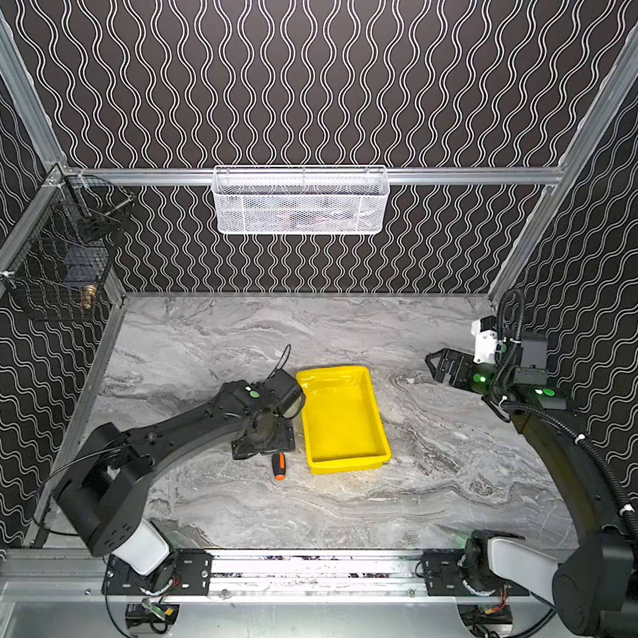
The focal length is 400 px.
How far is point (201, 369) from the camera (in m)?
1.067
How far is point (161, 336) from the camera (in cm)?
113.4
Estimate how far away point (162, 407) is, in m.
0.990
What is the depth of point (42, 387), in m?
0.893
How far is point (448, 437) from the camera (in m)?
0.940
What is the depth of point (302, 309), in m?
1.194
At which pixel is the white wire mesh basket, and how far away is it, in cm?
(285, 192), 60.6 cm
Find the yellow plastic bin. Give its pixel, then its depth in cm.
(346, 430), 94.7 cm
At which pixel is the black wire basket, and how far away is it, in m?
(60, 267), 0.958 m
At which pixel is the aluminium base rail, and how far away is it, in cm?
(84, 592), 73.8 cm
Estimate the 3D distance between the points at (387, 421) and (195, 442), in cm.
58.1
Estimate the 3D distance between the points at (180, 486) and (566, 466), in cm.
71.1
